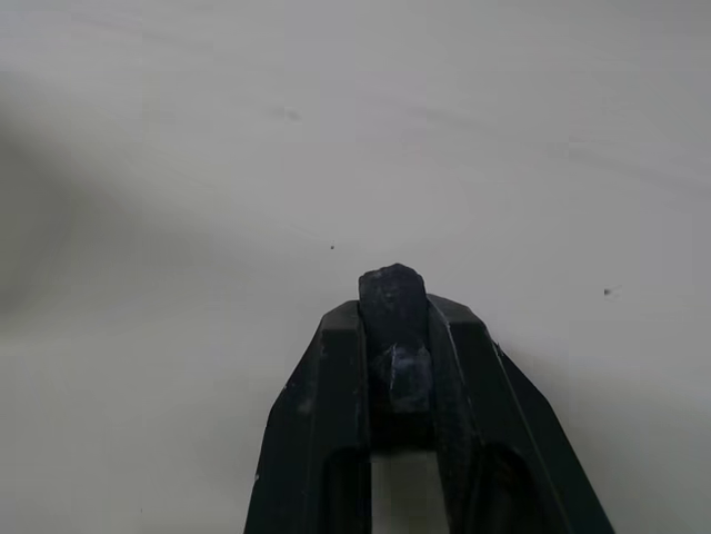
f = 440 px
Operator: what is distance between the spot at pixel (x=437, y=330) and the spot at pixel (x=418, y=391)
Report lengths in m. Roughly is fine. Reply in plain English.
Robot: Straight-line distance, the spot at pixel (x=437, y=330) to the spot at pixel (x=418, y=391): 0.01 m.
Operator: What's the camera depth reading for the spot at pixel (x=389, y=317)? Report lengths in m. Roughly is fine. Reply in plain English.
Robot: The spot at pixel (x=389, y=317) sits 0.09 m from the camera.
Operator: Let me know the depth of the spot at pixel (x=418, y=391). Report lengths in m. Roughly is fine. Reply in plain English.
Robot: Relative to the camera, the spot at pixel (x=418, y=391) sits at a depth of 0.08 m.
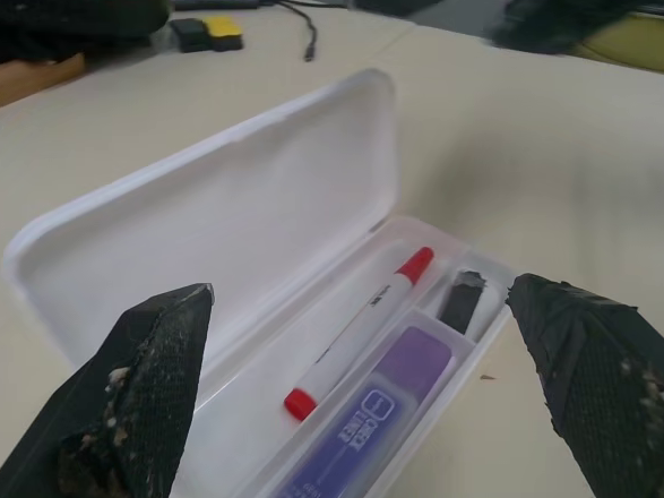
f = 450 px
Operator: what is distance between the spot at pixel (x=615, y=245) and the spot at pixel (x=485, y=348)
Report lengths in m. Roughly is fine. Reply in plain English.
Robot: Straight-line distance, the spot at pixel (x=615, y=245) to the spot at pixel (x=485, y=348): 0.14 m.
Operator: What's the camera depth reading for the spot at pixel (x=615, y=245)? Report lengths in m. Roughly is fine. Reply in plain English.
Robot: The spot at pixel (x=615, y=245) sits 0.30 m from the camera.
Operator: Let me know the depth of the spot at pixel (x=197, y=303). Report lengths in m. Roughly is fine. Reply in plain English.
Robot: Relative to the camera, the spot at pixel (x=197, y=303) sits at a depth of 0.09 m.
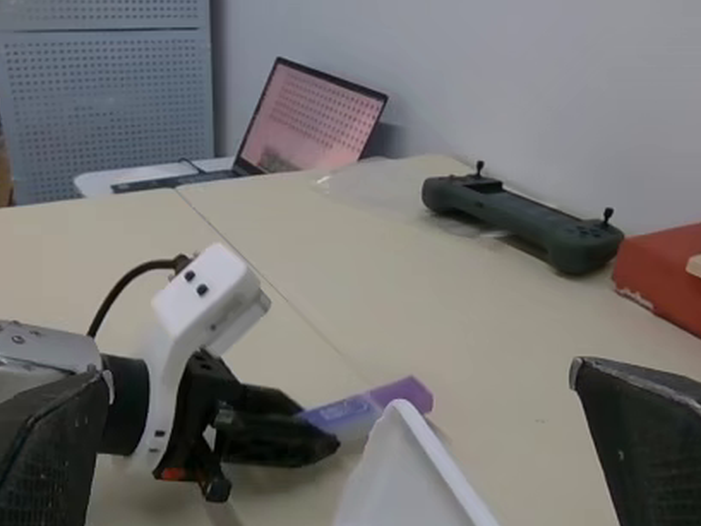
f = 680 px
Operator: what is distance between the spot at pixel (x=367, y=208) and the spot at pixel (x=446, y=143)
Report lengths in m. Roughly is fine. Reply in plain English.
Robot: Straight-line distance, the spot at pixel (x=367, y=208) to the spot at pixel (x=446, y=143): 0.25 m.
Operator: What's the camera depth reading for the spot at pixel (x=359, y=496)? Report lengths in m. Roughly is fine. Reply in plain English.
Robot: The spot at pixel (x=359, y=496) sits 0.30 m from the camera.
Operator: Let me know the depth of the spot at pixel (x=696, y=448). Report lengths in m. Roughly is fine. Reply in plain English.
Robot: Relative to the camera, the spot at pixel (x=696, y=448) sits at a depth of 0.08 m.
